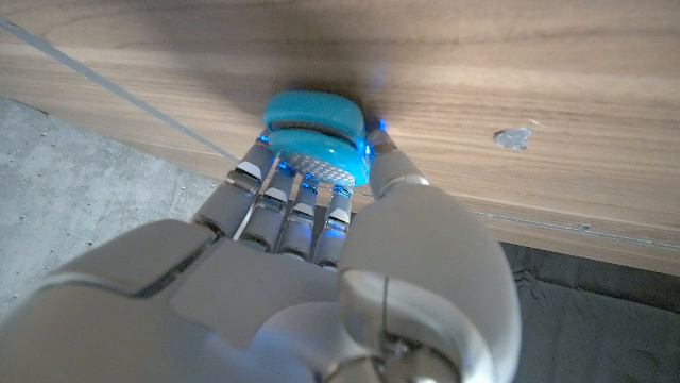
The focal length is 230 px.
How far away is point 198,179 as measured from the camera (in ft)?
1.805

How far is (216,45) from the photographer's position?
105mm

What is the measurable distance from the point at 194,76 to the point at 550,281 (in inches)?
31.24

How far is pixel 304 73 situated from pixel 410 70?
1.81 inches

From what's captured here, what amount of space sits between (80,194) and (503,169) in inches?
20.78

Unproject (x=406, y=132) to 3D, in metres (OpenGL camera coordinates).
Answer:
(0.043, 0.037, -0.144)

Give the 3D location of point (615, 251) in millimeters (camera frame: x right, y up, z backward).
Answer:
(429, -77, -360)

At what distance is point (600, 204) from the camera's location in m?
0.190

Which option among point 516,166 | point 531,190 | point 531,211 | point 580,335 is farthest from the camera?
point 580,335

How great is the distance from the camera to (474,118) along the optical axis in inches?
4.56

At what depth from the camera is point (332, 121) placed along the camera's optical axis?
100 mm

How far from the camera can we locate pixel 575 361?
0.567 m

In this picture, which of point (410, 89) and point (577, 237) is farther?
point (577, 237)

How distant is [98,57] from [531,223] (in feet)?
1.442

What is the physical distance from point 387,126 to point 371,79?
0.040 metres

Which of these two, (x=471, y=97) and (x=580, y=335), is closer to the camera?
(x=471, y=97)

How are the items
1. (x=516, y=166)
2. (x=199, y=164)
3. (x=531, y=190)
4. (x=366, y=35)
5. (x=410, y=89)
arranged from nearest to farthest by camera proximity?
(x=366, y=35)
(x=410, y=89)
(x=516, y=166)
(x=531, y=190)
(x=199, y=164)

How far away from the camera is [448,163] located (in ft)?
0.569

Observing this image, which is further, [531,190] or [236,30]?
[531,190]

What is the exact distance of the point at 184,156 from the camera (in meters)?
0.371

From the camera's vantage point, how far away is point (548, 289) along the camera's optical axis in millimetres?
577

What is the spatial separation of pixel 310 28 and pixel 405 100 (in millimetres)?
53

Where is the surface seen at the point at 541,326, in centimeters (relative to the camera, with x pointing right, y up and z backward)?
(50.7, -29.3, -58.0)
